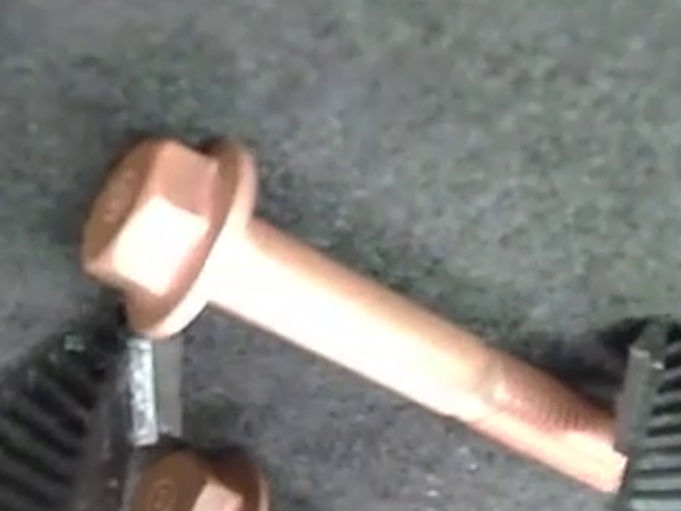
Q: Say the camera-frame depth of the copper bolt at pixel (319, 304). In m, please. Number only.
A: 0.115
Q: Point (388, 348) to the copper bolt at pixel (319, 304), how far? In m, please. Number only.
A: 0.010
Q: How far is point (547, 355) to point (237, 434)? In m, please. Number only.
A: 0.046
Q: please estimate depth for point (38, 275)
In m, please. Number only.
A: 0.131
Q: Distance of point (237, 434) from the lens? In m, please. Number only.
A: 0.147
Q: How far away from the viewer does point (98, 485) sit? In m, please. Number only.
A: 0.104
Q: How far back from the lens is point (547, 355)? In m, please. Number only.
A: 0.133
